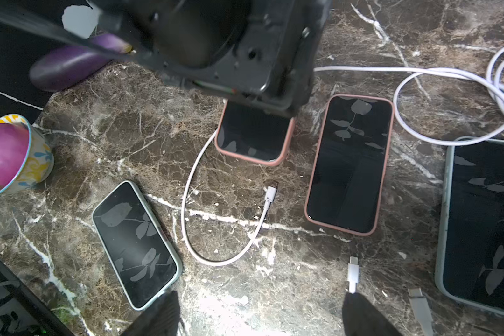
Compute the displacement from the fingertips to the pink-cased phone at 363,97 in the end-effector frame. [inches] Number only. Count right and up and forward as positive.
(4.9, 2.1, 8.1)
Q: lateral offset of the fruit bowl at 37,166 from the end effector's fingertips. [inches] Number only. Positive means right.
-12.8
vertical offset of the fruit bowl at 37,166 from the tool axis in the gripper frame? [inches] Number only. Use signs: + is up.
-1.4
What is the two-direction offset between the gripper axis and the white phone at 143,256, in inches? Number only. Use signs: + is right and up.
(-5.7, -4.5)
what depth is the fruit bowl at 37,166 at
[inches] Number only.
12.3
